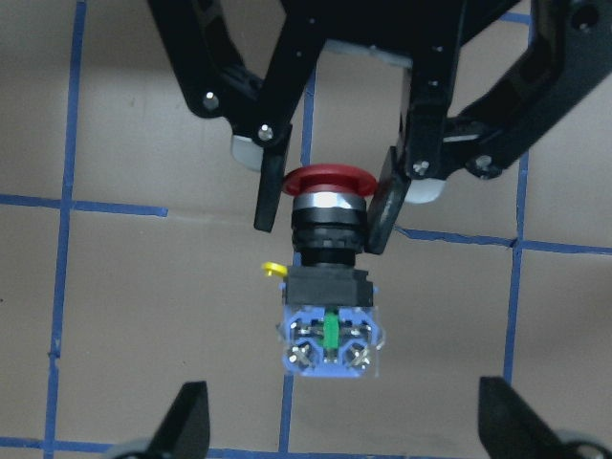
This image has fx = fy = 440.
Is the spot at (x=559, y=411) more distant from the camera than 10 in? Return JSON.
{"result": true}

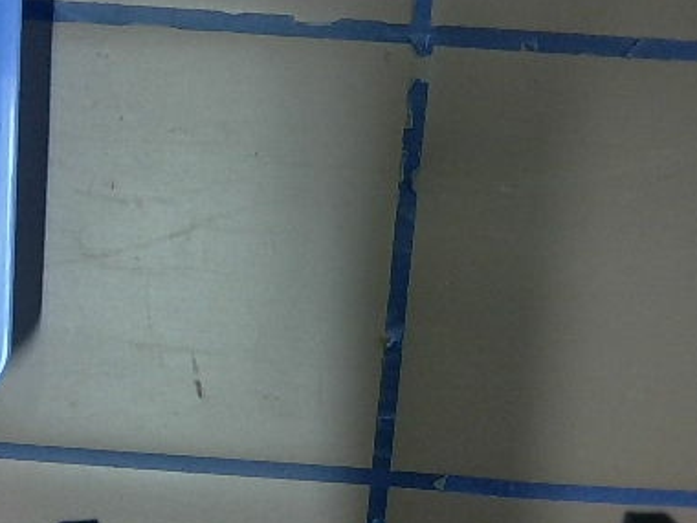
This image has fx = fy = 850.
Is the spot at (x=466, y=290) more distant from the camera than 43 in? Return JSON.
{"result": false}

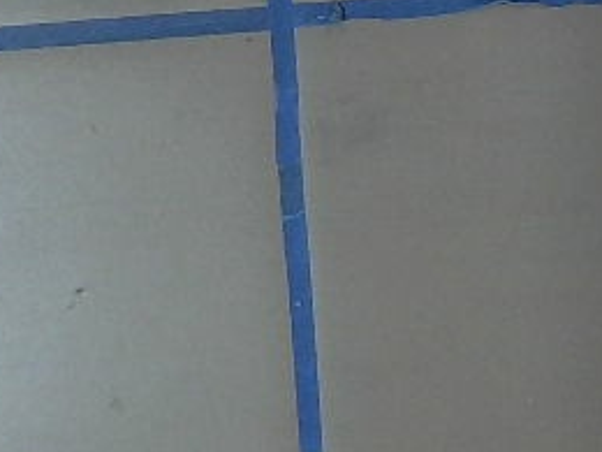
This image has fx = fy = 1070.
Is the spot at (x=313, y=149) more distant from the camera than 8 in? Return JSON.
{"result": true}

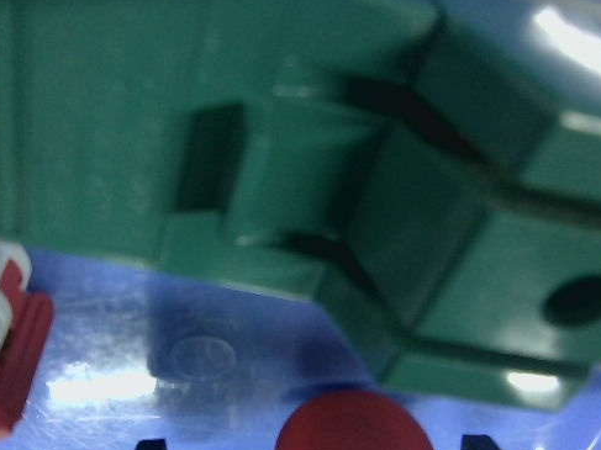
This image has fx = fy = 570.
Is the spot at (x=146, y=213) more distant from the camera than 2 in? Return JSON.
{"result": true}

